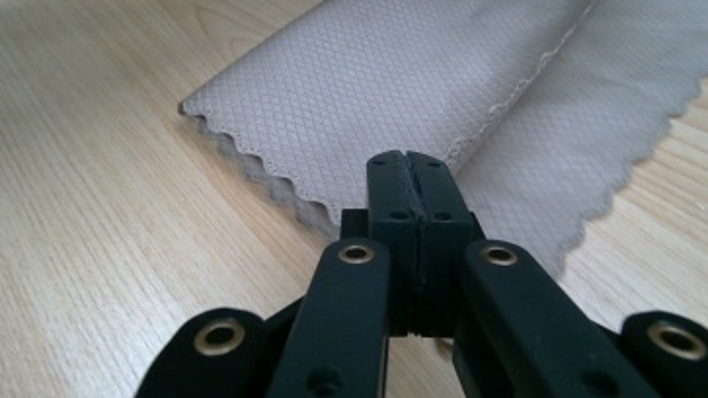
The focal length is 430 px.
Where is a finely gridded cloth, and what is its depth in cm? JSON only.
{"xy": [510, 57], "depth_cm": 16.6}
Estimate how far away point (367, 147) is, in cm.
14.0
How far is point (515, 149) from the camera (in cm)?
13.9
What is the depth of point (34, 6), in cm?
20.6
